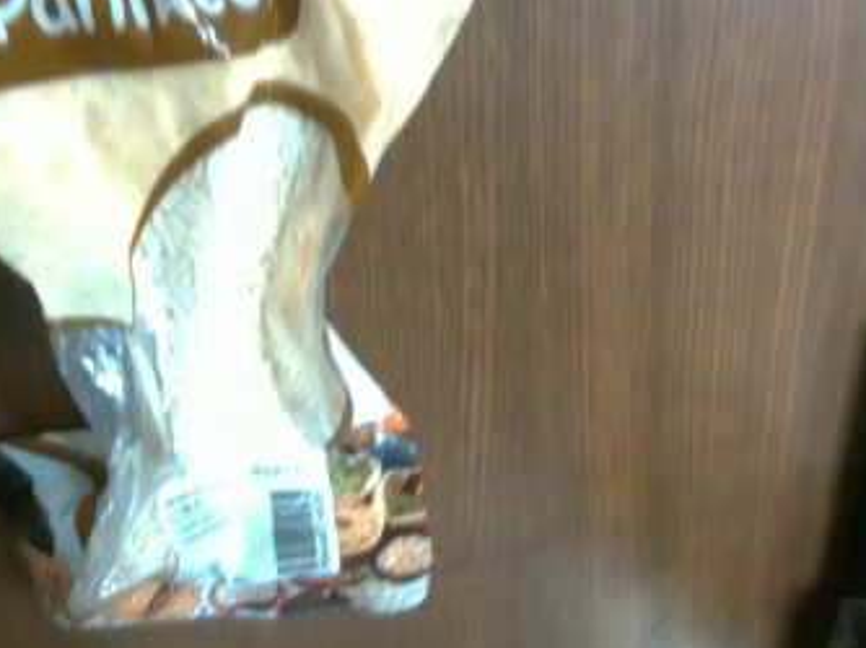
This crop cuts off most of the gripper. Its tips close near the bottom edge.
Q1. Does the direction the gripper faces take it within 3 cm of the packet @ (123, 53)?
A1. no

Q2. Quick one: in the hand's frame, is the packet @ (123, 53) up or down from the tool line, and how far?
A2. up: 5.4 cm

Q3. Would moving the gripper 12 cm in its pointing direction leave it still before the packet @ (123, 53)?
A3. no

